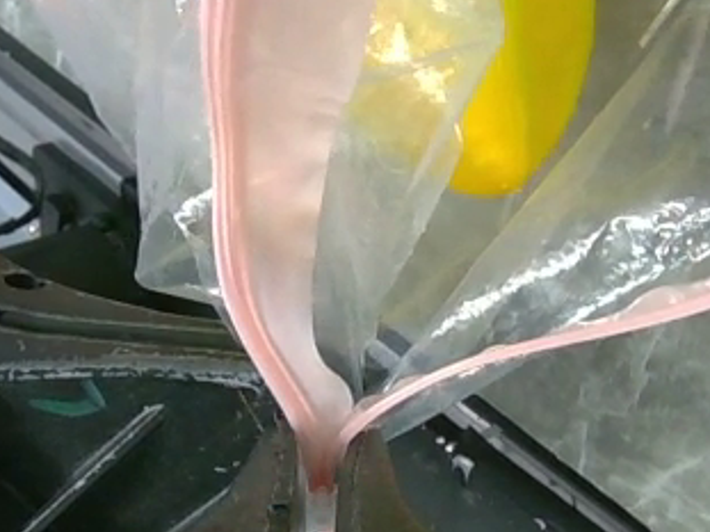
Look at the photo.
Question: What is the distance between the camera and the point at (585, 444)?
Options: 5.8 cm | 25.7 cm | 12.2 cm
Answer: 25.7 cm

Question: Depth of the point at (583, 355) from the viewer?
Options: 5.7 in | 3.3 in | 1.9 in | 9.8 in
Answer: 9.8 in

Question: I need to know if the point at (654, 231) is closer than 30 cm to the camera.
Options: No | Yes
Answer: Yes

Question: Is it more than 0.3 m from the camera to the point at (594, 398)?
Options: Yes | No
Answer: No

